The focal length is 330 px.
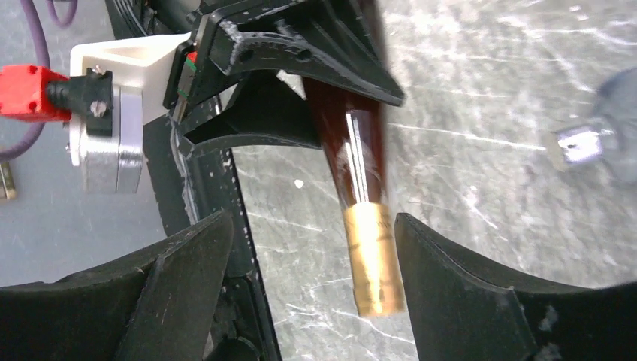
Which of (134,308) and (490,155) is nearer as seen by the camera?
(134,308)

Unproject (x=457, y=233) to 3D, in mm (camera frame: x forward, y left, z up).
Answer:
(332, -136, -56)

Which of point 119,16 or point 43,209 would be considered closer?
point 119,16

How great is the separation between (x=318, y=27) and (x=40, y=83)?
5.19 inches

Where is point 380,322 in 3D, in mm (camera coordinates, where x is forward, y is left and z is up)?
(362, -62, -159)

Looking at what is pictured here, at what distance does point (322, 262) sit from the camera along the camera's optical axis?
0.37m

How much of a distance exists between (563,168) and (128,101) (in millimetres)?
277

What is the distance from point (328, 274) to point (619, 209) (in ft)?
0.94

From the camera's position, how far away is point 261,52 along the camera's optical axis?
0.15 metres

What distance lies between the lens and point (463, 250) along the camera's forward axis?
0.317 feet

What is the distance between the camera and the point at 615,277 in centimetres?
30.1

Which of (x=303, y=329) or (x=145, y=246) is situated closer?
(x=303, y=329)

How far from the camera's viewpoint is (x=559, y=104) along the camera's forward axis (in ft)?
0.97

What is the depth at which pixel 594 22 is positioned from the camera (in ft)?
0.93

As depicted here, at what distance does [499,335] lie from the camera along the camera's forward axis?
0.06m

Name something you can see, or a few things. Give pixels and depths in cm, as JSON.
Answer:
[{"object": "white mount", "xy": [128, 68], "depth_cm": 13.9}]

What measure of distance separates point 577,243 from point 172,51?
1.206ft

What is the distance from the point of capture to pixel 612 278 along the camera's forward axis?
11.88 inches
